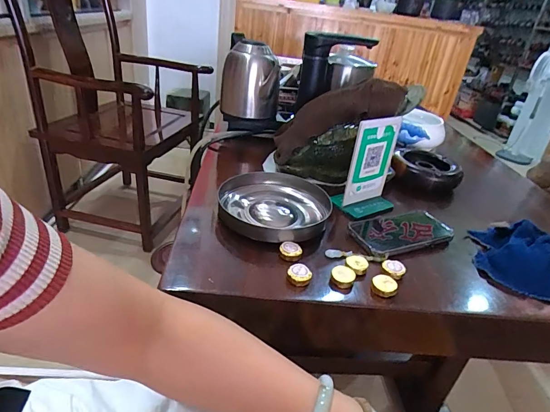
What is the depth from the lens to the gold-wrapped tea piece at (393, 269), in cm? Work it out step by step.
Opposite edges: (382, 262), (404, 275)
Physical size across the view ~ 3.5 cm
Size in pixels = sqrt((404 - 382)**2 + (275 - 262)**2) = 26 px
Focal length ~ 360 px
Depth = focal length * physical size / size in pixels = 360 * 3.5 / 26 = 48.5 cm
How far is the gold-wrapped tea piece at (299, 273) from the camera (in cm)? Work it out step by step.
Opposite edges: (286, 275), (312, 275)
Physical size across the view ~ 3.3 cm
Size in pixels = 312 - 286 = 26 px
Depth = focal length * physical size / size in pixels = 360 * 3.3 / 26 = 45.7 cm
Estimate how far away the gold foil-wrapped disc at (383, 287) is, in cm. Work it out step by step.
Opposite edges: (371, 285), (398, 285)
Physical size across the view ~ 3.5 cm
Size in pixels = 398 - 371 = 27 px
Depth = focal length * physical size / size in pixels = 360 * 3.5 / 27 = 46.7 cm
